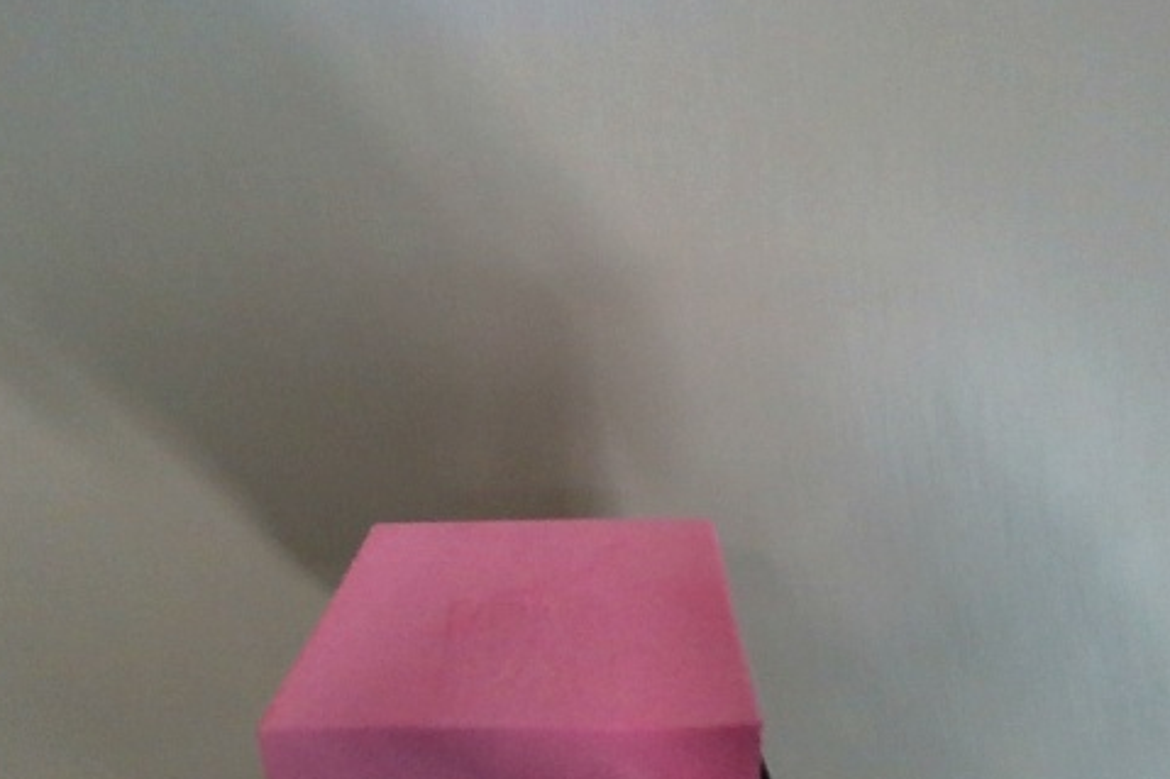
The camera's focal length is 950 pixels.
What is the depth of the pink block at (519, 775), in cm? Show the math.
True span ≈ 5.8 cm
Endpoints: (267, 775), (755, 775)
Span in the image = 755 − 267 = 488 px
Depth = focal length × true span / span in the image = 950 × 5.8 / 488 = 11.3 cm
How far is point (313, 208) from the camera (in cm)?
19.3
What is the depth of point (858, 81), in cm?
17.9
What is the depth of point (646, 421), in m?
0.20
